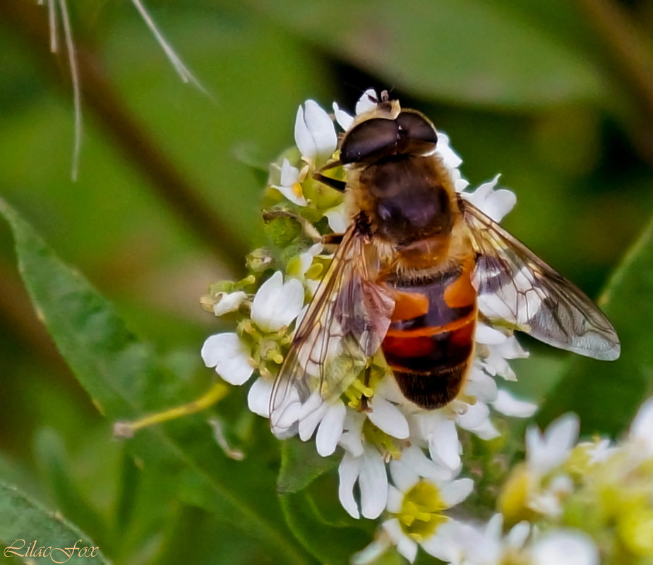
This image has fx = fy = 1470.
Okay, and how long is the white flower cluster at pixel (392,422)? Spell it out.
two centimetres
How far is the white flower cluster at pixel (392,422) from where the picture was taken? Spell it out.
six centimetres
